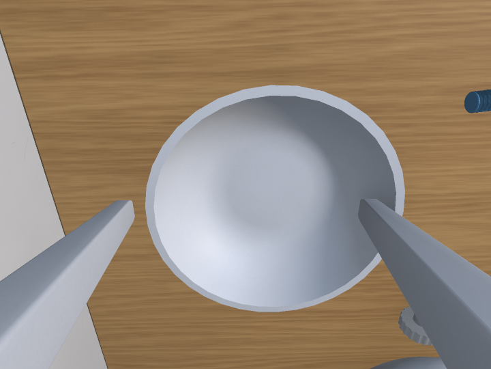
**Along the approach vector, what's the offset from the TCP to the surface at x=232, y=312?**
1.8 cm.

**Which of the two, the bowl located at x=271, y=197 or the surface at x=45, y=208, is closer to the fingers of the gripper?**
The bowl located at x=271, y=197.

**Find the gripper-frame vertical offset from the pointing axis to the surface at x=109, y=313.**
7.4 cm down.

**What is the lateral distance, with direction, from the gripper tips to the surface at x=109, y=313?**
7.3 cm left.

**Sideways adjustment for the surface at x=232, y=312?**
0.7 cm left.

